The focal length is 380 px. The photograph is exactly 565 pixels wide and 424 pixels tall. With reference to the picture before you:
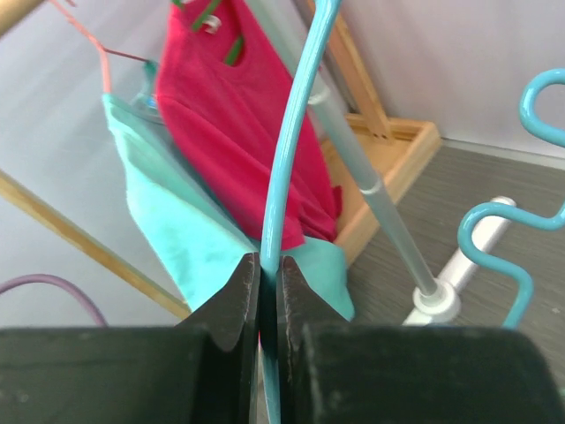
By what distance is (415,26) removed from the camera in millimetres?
600

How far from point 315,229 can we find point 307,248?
0.085 meters

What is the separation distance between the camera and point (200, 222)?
0.318m

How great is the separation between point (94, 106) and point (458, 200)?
23.81 inches

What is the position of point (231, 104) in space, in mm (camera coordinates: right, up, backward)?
(-65, 138, -491)

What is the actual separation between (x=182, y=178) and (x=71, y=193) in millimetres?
352

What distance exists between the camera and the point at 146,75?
53.8cm

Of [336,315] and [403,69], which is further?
[403,69]

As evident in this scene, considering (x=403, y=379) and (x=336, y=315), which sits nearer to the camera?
(x=403, y=379)

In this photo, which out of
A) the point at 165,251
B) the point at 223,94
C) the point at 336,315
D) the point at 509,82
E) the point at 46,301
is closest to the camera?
the point at 336,315

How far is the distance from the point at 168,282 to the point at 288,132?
2.306 feet

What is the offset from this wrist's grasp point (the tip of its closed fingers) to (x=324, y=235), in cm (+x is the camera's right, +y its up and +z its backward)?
(7.2, -1.7, -45.7)

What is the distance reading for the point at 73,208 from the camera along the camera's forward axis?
620 millimetres

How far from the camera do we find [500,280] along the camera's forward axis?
0.518 meters

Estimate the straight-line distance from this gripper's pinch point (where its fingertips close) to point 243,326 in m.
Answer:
0.071

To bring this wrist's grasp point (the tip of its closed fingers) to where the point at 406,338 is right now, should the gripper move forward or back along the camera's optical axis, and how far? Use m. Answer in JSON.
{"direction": "back", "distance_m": 0.115}

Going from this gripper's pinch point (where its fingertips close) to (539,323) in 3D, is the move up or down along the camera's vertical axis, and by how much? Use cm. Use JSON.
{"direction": "down", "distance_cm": 11.5}

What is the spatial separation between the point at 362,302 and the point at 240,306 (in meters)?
0.549

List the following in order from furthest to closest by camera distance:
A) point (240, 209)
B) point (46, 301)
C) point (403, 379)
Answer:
point (46, 301)
point (240, 209)
point (403, 379)

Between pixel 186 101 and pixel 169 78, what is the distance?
0.095 feet

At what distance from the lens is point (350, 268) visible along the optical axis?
0.660m

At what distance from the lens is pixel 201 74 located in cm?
44.5

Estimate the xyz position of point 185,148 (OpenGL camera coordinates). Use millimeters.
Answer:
(-102, 67, -403)

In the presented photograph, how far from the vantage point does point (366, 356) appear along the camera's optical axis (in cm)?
3.3

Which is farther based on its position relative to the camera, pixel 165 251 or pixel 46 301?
pixel 46 301

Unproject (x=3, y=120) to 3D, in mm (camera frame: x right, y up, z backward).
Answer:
(-397, 130, -531)

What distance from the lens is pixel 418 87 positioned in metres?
0.695
